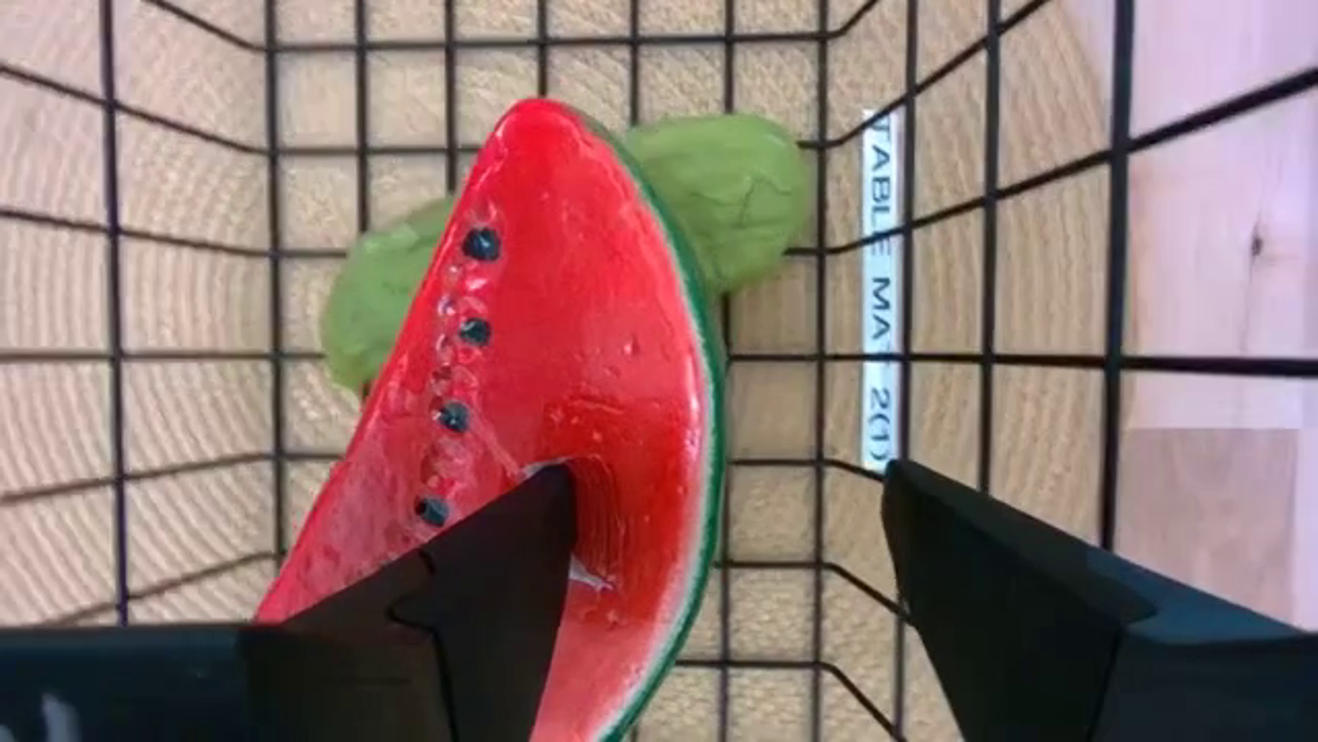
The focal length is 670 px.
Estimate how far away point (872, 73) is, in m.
0.178
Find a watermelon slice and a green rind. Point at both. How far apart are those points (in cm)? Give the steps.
Watermelon slice: pixel (557, 363), depth ≈ 10.4 cm
Green rind: pixel (688, 266), depth ≈ 10.1 cm
Offset across the image ≈ 2.5 cm
Depth offset = 10.4 - 10.1 = 0.3 cm
Distance = √(offset across the image² + depth offset²) = √(2.5² + 0.3²) = 2.5 cm
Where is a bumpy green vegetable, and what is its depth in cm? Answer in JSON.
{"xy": [721, 163], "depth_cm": 14.6}
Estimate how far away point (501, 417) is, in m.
0.106
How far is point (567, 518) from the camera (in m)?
0.099
